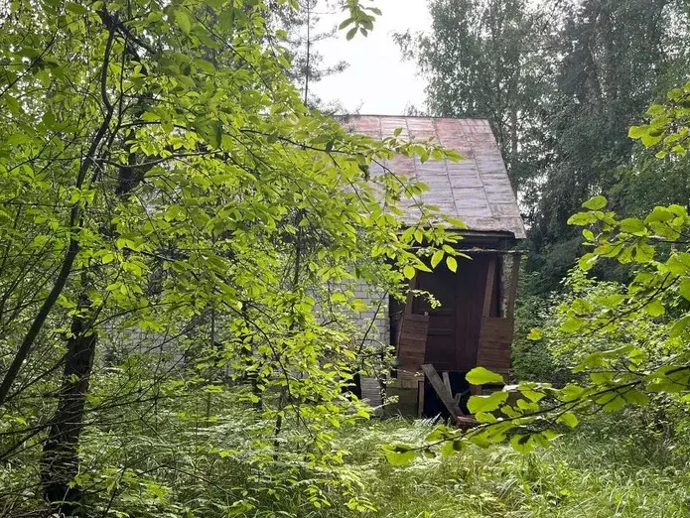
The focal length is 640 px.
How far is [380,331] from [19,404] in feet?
29.2

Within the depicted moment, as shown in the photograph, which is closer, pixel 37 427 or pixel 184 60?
pixel 184 60

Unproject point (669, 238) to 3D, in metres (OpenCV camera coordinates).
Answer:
(0.89, -0.05, 1.78)

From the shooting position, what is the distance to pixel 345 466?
3.87 m

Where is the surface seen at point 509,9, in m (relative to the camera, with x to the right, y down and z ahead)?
(5.55, -8.42, 21.96)

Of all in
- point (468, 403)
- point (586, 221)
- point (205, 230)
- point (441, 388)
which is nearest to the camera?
point (468, 403)

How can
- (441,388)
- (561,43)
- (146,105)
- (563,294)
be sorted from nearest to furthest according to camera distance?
(146,105) → (441,388) → (563,294) → (561,43)

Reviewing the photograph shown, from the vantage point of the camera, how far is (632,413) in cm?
883

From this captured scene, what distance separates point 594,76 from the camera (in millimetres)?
19190

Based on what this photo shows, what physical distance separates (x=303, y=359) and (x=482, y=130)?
38.9 ft

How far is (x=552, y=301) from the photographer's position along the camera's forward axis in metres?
15.1

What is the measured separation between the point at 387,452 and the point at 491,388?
32.7 ft

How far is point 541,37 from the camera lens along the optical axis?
69.1 feet

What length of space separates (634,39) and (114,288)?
18.5m

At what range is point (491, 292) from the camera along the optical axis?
11.8 m

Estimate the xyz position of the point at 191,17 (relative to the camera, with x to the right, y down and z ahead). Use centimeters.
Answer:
(-50, -78, 208)

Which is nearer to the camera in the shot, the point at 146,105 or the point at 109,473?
the point at 146,105

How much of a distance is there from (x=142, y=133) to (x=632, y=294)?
2.26 m

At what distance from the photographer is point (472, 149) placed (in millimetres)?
13530

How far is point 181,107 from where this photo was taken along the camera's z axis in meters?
2.40

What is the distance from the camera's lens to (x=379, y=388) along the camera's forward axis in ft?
34.1

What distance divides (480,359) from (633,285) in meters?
9.85

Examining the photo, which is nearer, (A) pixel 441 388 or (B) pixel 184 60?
(B) pixel 184 60
